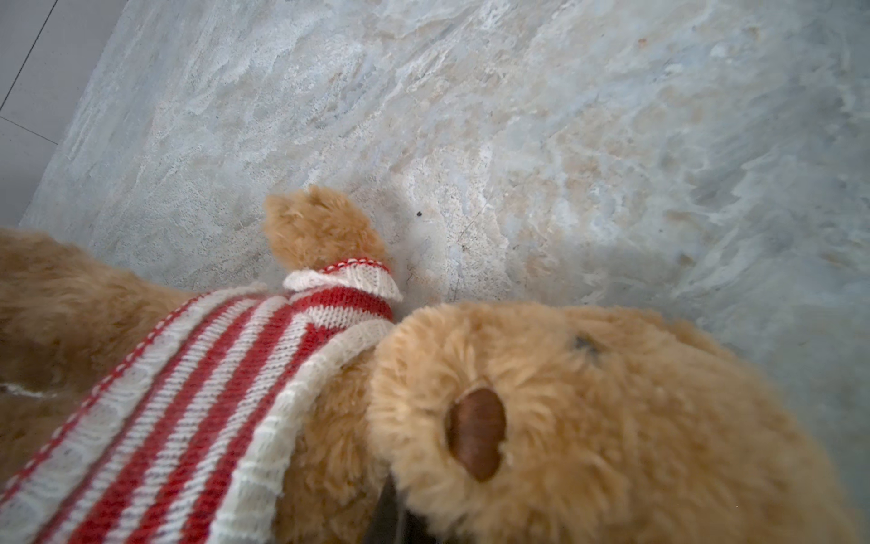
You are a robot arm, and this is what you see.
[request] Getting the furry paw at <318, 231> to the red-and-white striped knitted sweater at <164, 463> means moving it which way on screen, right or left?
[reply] left
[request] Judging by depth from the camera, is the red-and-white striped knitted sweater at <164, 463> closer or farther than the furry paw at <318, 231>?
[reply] closer
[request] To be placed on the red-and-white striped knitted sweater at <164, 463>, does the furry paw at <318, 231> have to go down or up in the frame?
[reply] down
